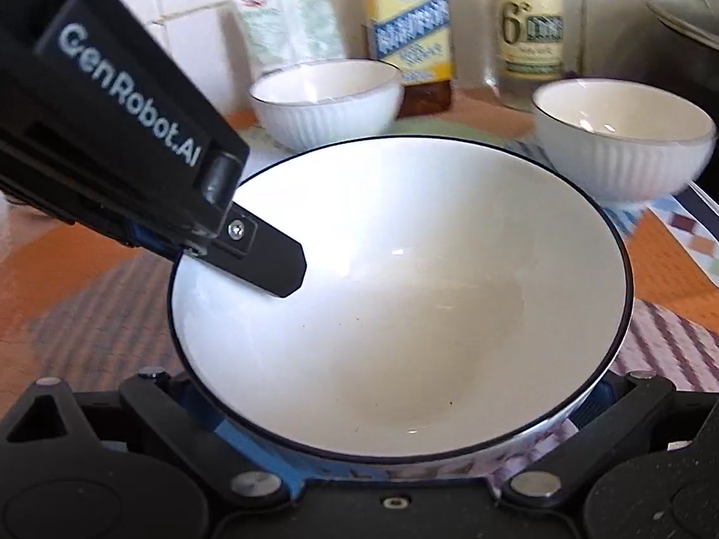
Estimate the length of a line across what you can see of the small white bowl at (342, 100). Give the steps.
Real size ≈ 10.9 cm
Opposite edges: (258, 117), (401, 85)
Apparent size = sqrt((401 - 258)^2 + (117 - 85)^2) = 147 px
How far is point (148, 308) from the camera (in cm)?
23.8
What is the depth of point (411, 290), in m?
0.16
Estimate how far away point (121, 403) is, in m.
0.08
